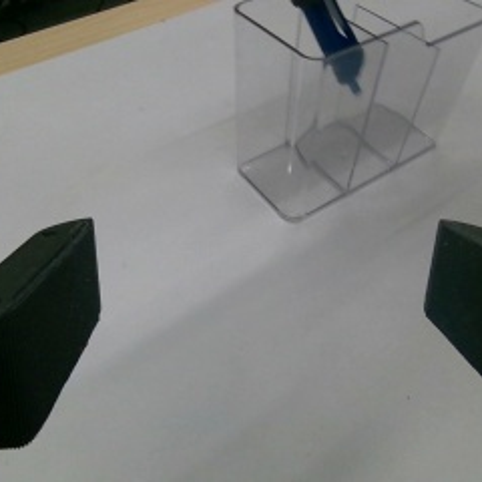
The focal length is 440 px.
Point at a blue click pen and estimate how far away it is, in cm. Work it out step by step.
Position in the image: (328, 23)
Endpoints: (322, 48), (351, 31)
Size in the image = √((351 − 322)² + (48 − 31)²) = 34 px
Physical size ≈ 1.5 cm
Depth = focal length × physical size / size in the image = 440 × 1.5 / 34 = 19.4 cm
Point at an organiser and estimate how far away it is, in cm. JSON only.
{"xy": [330, 133], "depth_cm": 21.5}
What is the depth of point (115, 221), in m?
0.256
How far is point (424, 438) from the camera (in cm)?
18.1
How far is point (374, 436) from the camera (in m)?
0.182
